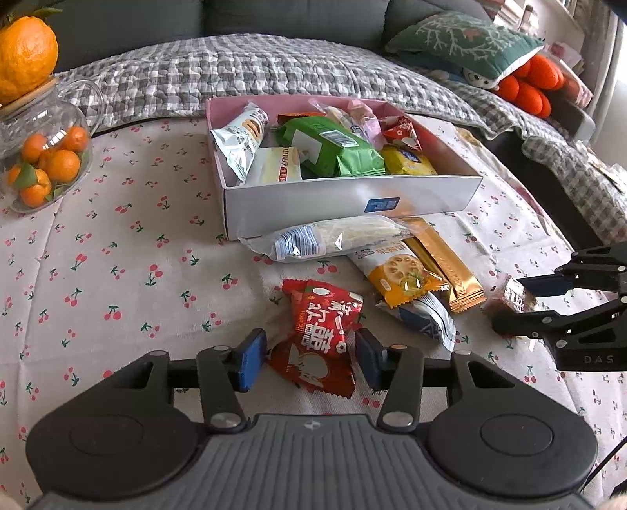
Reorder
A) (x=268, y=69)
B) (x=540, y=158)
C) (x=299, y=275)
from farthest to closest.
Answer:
(x=540, y=158) → (x=268, y=69) → (x=299, y=275)

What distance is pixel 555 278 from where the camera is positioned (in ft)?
0.555

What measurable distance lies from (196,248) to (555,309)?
328 millimetres

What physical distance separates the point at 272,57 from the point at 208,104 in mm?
179

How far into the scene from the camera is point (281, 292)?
0.186m

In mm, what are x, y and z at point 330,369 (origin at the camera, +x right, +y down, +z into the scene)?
(10, 49, 134)

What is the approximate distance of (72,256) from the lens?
7.11 inches

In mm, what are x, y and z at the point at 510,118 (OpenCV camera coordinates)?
(454, -335, 483)

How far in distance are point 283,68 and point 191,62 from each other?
5.28 inches

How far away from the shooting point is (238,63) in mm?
335

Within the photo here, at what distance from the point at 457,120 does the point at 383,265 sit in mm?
447

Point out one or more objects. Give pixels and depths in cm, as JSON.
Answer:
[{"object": "red snack packet", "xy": [318, 337], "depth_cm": 13.7}, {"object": "counter", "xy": [118, 274], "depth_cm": 17.8}]

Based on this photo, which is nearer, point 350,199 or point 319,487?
point 319,487

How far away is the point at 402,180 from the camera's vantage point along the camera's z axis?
0.216 m

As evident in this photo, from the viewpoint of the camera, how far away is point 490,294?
0.199 meters

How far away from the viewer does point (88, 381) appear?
127mm

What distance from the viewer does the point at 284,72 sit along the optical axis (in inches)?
13.83

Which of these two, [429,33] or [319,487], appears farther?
[429,33]
